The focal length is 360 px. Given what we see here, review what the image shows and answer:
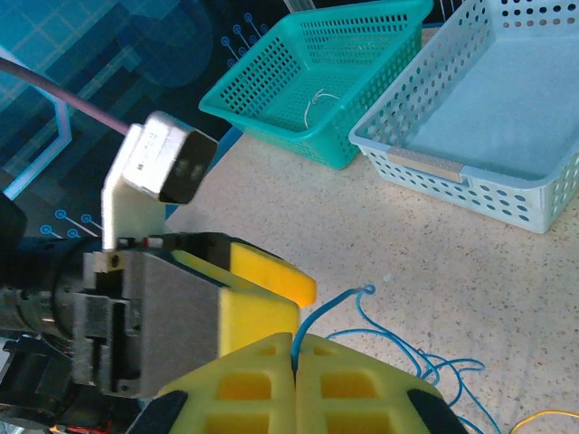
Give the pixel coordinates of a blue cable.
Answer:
(317, 317)

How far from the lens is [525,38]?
1.493ft

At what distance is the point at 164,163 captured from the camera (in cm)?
17.5

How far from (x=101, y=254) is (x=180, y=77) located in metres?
0.624

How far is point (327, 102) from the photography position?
61.2cm

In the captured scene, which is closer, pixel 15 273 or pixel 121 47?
pixel 15 273

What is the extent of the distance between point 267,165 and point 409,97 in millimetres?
262

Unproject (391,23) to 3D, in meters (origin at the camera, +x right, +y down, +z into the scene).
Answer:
(0.145, -0.283, 0.505)

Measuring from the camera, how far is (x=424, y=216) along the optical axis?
387mm

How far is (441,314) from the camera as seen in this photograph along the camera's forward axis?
320 millimetres

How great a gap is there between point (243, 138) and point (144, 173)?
55.0 cm

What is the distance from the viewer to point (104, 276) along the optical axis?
16.0 centimetres

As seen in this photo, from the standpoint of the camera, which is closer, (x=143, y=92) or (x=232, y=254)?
(x=232, y=254)

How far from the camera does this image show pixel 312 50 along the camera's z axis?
2.238 ft

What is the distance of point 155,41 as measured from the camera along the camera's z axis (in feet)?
2.106

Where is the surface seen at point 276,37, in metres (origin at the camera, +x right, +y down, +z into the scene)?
(-0.028, -0.354, 0.680)

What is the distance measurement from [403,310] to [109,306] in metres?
0.272

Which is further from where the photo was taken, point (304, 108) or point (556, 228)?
point (304, 108)
